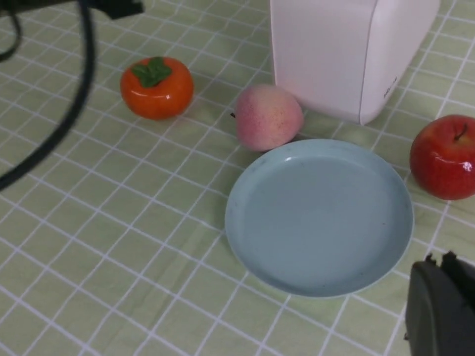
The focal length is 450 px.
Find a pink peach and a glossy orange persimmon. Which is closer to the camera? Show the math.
Pink peach: at (269, 116), depth ≈ 47.4 cm
Glossy orange persimmon: at (157, 83), depth ≈ 54.4 cm
Depths: 47.4 < 54.4
Answer: pink peach
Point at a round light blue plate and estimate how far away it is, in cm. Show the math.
Position in the image: (320, 213)
Edge pixels: (225, 218), (413, 218)
Apparent size = 413 - 225 = 188 px
Real size ≈ 18.6 cm
Depth = focal length * real size / apparent size = 450 * 18.6 / 188 = 44.5 cm
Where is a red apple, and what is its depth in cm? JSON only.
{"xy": [454, 152], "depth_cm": 40.8}
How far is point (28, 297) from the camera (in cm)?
45.8
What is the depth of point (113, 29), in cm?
73.1
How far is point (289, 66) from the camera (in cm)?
49.0
